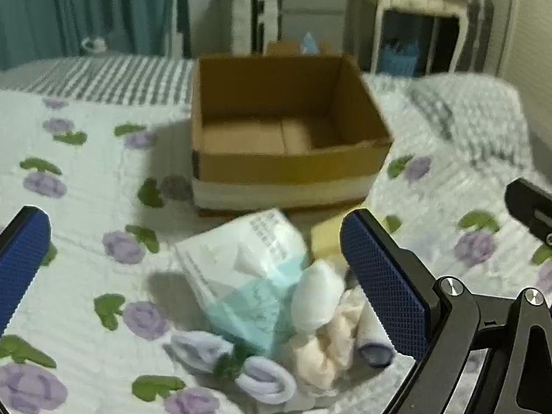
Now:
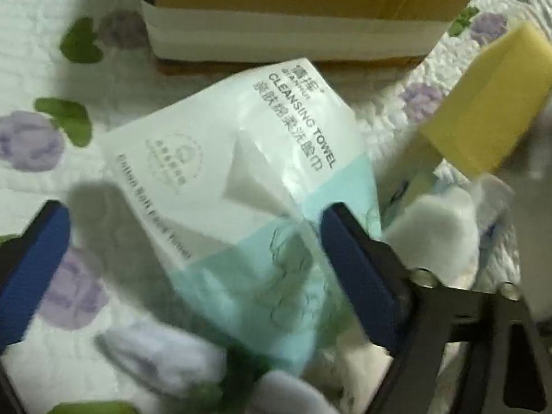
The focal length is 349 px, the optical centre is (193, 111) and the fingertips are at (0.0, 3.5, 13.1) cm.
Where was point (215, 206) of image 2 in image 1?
[229, 272]
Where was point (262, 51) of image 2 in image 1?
[257, 203]
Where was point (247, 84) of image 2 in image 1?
[245, 221]
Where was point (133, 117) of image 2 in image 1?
[182, 239]
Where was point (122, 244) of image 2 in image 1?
[178, 301]
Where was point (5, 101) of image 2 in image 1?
[107, 224]
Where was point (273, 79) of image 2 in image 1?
[257, 219]
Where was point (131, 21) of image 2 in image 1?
[180, 182]
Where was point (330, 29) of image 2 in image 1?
[294, 190]
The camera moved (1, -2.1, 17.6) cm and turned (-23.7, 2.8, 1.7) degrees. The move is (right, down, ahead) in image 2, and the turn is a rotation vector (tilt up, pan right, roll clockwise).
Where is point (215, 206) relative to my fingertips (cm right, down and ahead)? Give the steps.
In image 1: (229, 272)
Lens distortion: too large to triangulate
Depth ≈ 12.6 cm
Right of the camera = (x − centre x) × depth / focal length = (215 − 193) × 12.6 / 349 = 0.8 cm
Down from the camera = (y − centre y) × depth / focal length = (206 − 111) × 12.6 / 349 = 3.4 cm
Offset = (right, down, depth) − fingertips = (0.8, 3.4, 12.6) − (0.0, 3.5, 13.1) = (0.8, -0.1, -0.5) cm
Between the fingers? yes
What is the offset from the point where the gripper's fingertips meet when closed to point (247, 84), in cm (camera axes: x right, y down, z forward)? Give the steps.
In image 1: (245, 221)
Lens distortion: too large to triangulate
Depth ≈ 14.8 cm
Right of the camera = (x − centre x) × depth / focal length = (247 − 193) × 14.8 / 349 = 2.3 cm
Down from the camera = (y − centre y) × depth / focal length = (84 − 111) × 14.8 / 349 = -1.1 cm
Offset = (right, down, depth) − fingertips = (2.3, -1.1, 14.8) − (0.0, 3.5, 13.1) = (2.3, -4.6, 1.7) cm
Between the fingers? no
